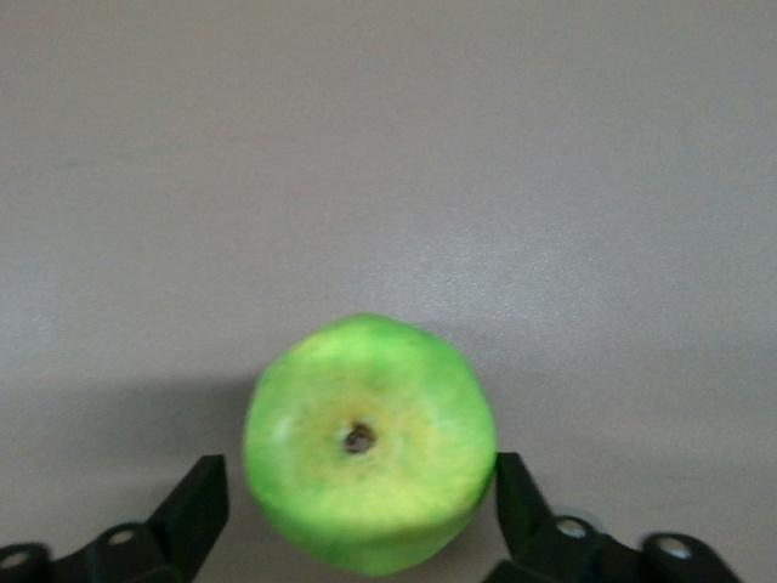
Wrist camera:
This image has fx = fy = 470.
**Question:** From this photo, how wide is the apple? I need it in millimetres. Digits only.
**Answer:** 68

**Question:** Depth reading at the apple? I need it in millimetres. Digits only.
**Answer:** 125

